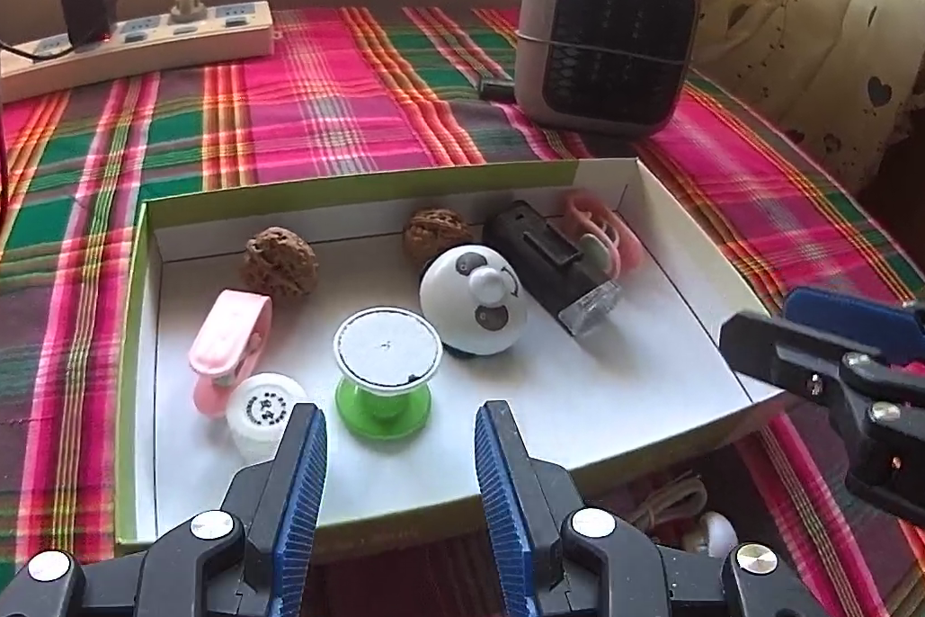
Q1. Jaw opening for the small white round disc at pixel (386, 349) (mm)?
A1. 33

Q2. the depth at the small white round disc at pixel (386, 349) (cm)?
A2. 17.1

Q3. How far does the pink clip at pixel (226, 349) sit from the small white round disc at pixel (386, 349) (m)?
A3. 0.053

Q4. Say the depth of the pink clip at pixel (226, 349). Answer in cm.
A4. 17.5

